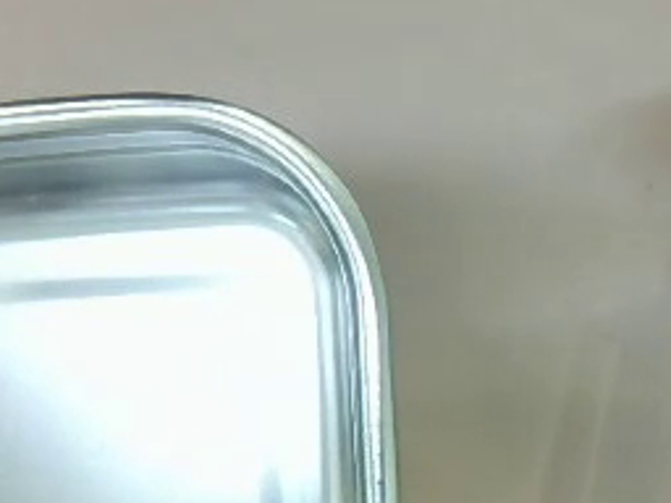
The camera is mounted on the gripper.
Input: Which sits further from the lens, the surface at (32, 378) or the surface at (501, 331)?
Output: The surface at (501, 331).
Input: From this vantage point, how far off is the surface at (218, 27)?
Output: 33 cm.
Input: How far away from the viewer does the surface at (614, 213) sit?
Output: 32 cm.
